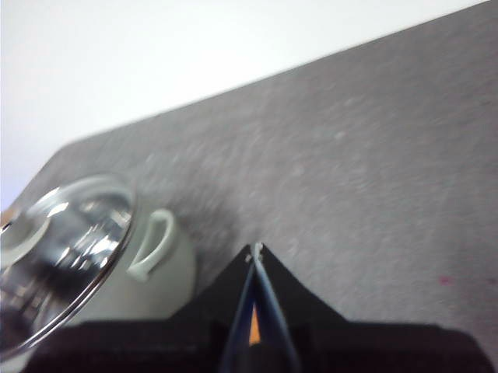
Seen from the wrist camera, if the arm fetches the lid and brings it back to the gripper's starting point, is the trip out a move to the left? Answer: yes
Which image half, right or left, should the arm drop a lid in so it shares a side with the part of the pot at (x=92, y=252)? Answer: left
When the pot at (x=92, y=252) is dragged toward the photo's centre, which side of it trails, right or left? Answer: left
After mirroring the image top-to-bottom, on which side of the gripper, right or left, would the lid sit? Answer: left
